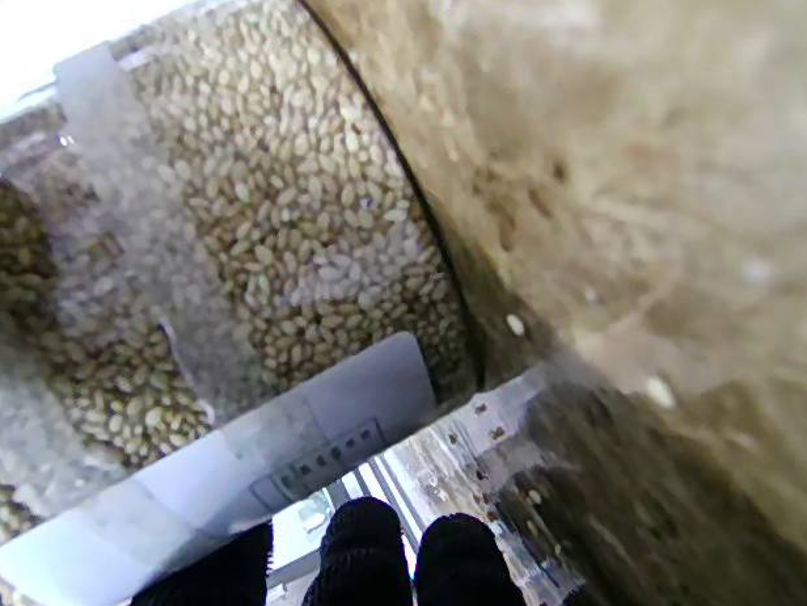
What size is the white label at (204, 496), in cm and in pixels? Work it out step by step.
True span: about 5.8 cm
Opposite edges: (24, 593), (428, 376)
Apparent span = sqrt((428 - 24)^2 + (593 - 376)^2) = 459 px
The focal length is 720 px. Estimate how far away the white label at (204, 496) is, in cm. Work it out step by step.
Depth = focal length * true span / apparent span = 720 * 5.8 / 459 = 9.1 cm
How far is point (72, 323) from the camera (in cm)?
8.2
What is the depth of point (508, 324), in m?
0.083
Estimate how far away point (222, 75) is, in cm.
8.8
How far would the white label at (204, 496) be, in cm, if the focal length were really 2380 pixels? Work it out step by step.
Depth = focal length * true span / apparent span = 2380 * 5.8 / 459 = 30.1 cm
